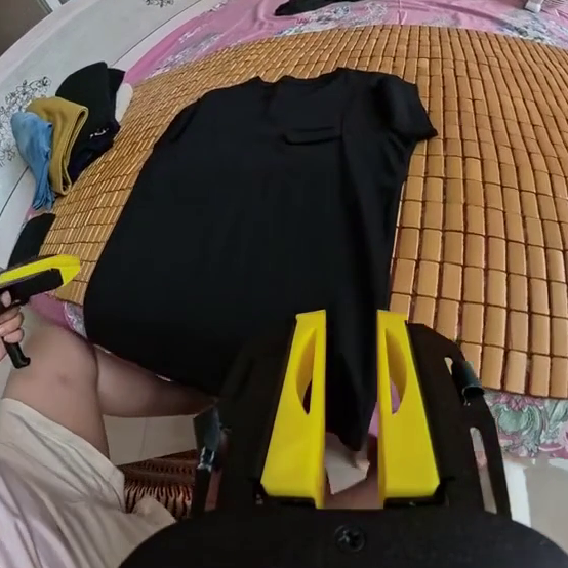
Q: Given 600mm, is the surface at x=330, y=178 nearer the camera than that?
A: Yes.
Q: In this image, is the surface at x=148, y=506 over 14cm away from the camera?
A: Yes.
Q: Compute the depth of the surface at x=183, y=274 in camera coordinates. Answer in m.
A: 0.383
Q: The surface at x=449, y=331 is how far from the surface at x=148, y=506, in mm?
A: 395
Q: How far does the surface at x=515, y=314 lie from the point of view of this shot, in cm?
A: 21.2
